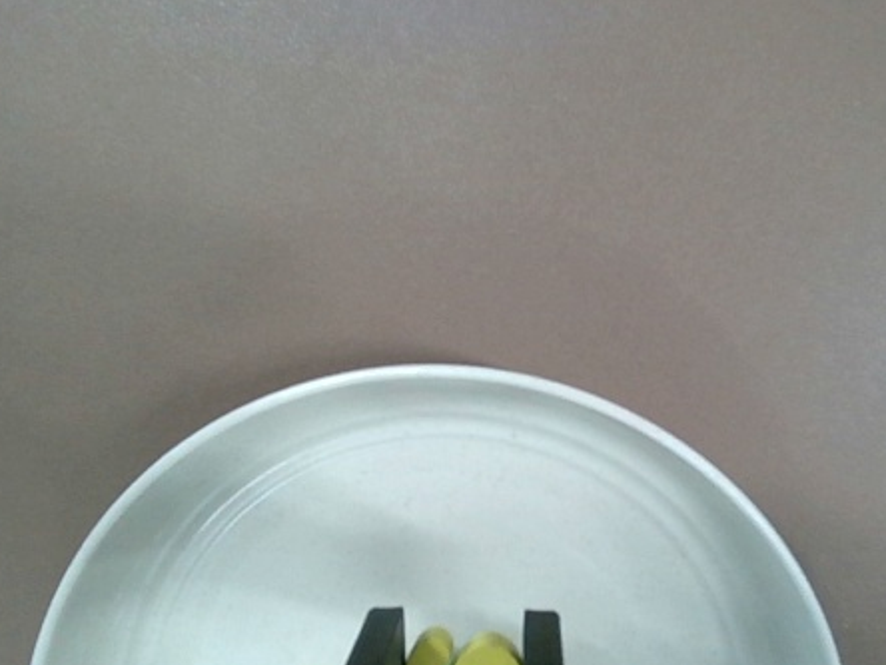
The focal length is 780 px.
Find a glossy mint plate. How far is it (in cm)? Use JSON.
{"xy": [465, 496], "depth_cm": 19.5}
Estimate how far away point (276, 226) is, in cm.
19.4
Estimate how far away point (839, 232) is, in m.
0.193
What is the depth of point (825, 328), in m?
0.196
